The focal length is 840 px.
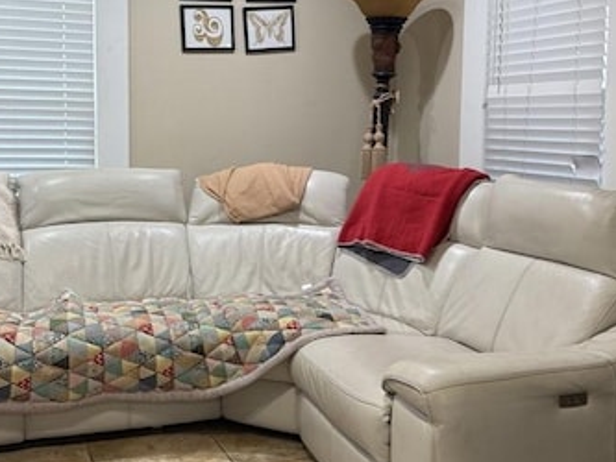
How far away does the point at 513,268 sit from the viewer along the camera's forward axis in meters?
2.88

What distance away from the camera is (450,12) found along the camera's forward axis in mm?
4136

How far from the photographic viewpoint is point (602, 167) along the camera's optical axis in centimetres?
326

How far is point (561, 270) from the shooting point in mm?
2674

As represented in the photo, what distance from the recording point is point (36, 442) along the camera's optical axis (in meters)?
3.05

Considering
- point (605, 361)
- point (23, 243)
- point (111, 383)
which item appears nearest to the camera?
point (605, 361)

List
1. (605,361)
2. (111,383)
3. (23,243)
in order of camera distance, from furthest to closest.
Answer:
(23,243)
(111,383)
(605,361)

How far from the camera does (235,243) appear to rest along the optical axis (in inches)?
150

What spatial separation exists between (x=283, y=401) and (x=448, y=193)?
102cm

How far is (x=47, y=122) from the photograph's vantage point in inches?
154

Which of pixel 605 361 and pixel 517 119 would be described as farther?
pixel 517 119

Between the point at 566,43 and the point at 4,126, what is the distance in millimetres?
2521

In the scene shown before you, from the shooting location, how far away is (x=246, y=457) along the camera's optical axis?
302cm

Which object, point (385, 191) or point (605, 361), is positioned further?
point (385, 191)

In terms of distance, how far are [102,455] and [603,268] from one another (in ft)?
5.93

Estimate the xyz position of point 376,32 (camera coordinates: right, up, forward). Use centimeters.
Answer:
(33, 98, 413)

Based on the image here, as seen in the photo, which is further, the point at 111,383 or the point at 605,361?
the point at 111,383

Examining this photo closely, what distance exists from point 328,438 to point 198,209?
4.92 feet

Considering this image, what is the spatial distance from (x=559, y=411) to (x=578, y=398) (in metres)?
0.06

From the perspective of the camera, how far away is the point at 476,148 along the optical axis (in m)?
3.99

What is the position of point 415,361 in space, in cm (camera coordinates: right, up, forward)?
(28, -34, 224)

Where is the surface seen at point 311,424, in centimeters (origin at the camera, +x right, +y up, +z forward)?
(1, -67, 293)

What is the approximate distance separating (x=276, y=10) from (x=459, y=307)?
198 cm
